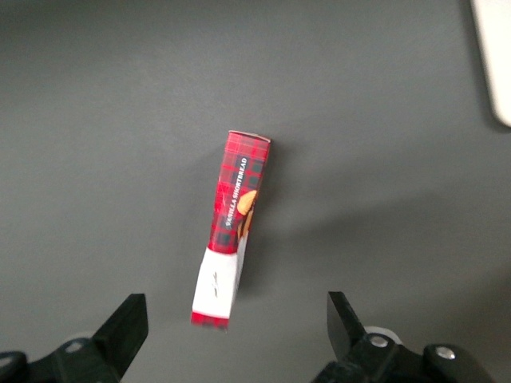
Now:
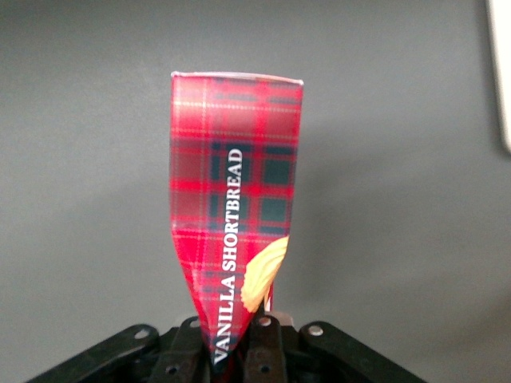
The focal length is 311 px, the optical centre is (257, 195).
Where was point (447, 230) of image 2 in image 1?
[443, 206]
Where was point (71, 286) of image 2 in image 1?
[81, 270]
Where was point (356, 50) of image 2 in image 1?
[339, 31]
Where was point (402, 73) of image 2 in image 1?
[386, 50]
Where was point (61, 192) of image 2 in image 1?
[69, 180]
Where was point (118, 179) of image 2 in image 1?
[120, 166]
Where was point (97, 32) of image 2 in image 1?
[96, 30]
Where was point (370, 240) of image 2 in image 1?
[364, 218]
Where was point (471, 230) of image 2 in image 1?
[469, 205]
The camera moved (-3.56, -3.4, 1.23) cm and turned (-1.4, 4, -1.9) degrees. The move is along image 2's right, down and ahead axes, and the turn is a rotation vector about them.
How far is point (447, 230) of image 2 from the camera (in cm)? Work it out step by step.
Match in image 1: (443, 206)
Lens distortion: small
Corrected for the turn = (443, 206) rotated by (1.4, -4, 1.9) degrees = (414, 204)
Parallax in x = 414 - 447 = -33 px
Pixels from centre = 414 - 257 = 157 px
Depth = (focal length × move right - pixels from centre × move ahead) / parallax = (311 × (-3.56) - 157 × 1.23) / (-33) = (-1107.16 - 193.11) / (-33) = -1300.27 / (-33) = 39.4 cm
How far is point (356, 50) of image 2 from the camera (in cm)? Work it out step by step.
Match in image 1: (339, 31)
Lens distortion: small
Corrected for the turn = (339, 31) rotated by (1.4, -4, 1.9) degrees = (323, 26)
Parallax in x = 323 - 356 = -33 px
Pixels from centre = 323 - 257 = 66 px
Depth = (focal length × move right - pixels from centre × move ahead) / parallax = (311 × (-3.56) - 66 × 1.23) / (-33) = (-1107.16 - 81.18) / (-33) = -1188.34 / (-33) = 36.0 cm
